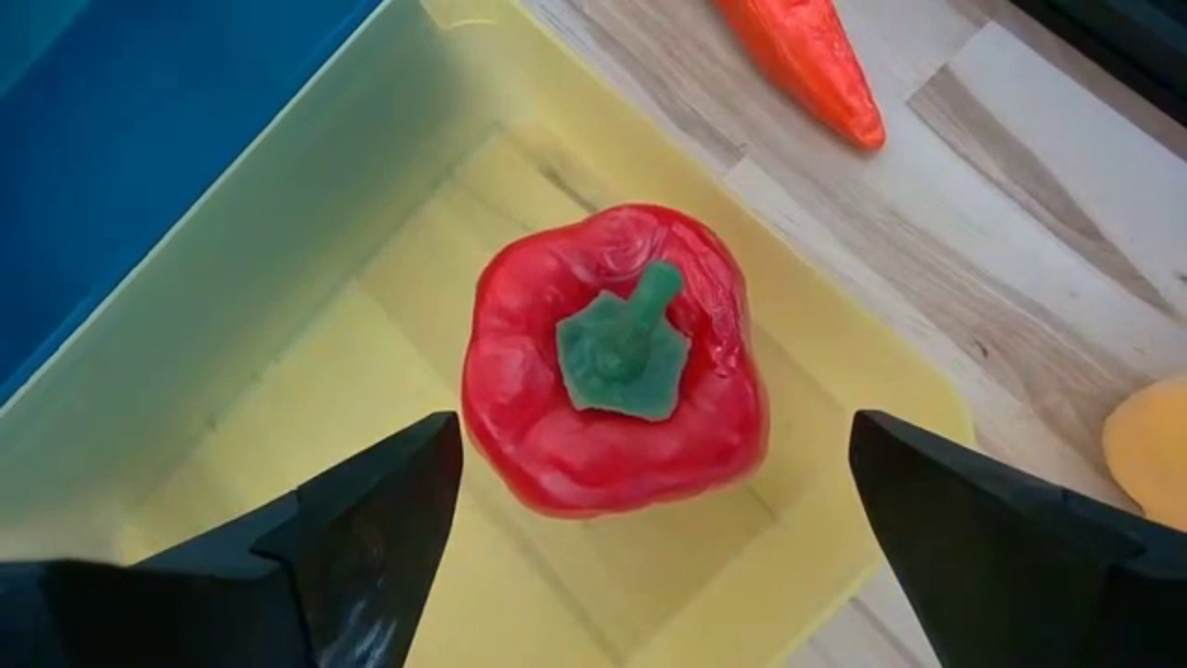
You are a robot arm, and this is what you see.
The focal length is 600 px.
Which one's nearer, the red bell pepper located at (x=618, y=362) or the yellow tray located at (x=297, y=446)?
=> The red bell pepper.
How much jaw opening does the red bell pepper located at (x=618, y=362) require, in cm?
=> 6.4 cm.
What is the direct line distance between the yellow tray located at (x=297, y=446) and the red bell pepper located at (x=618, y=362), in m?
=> 0.157 m.
